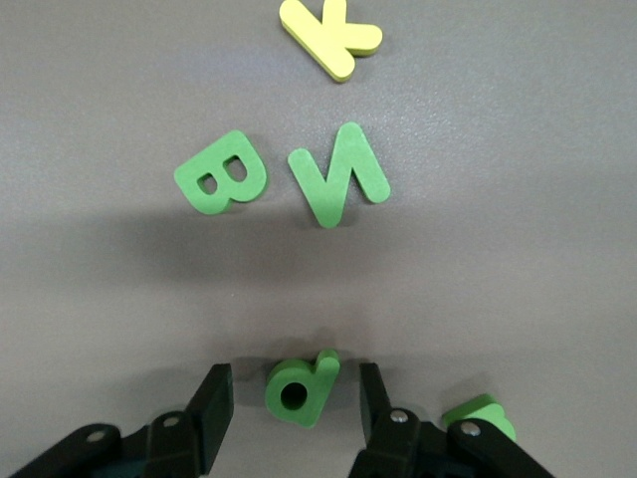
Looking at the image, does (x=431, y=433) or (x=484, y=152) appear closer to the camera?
(x=431, y=433)

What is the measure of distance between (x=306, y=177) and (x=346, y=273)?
41 millimetres

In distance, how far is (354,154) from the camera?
0.458ft

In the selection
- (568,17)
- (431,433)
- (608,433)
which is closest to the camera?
(431,433)

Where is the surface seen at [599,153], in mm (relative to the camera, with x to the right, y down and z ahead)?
(107, -33, 146)

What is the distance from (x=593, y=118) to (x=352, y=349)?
0.129 m

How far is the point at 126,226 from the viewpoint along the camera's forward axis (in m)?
0.150

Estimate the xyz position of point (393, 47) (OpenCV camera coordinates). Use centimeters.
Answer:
(2.7, -7.1, 14.1)

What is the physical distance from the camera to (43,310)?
0.507 feet

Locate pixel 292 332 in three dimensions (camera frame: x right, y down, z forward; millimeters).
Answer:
(-12, 37, 156)

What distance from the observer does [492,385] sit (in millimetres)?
159

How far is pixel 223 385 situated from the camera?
5.64 inches

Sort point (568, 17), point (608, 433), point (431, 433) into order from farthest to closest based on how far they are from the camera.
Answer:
1. point (608, 433)
2. point (568, 17)
3. point (431, 433)

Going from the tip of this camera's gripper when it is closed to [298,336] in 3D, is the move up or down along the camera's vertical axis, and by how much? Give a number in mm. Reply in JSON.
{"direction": "up", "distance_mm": 21}

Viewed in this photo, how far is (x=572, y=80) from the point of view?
14.3 centimetres

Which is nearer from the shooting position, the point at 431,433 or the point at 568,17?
the point at 431,433

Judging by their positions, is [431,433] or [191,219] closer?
[431,433]

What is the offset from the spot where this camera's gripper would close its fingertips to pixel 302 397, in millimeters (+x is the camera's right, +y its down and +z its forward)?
(3, 5, -5)

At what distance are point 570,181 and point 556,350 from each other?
0.224 ft

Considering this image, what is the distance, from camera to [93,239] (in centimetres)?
15.1

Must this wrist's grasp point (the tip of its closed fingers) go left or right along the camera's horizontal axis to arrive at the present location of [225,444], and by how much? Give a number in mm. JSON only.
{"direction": "left", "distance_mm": 30}

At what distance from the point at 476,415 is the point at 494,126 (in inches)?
4.46

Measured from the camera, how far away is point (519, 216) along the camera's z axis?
14.9 centimetres

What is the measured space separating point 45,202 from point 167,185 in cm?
4.9

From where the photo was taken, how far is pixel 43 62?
0.466 ft

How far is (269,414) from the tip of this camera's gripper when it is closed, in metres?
0.017

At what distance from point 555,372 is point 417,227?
3.35 inches
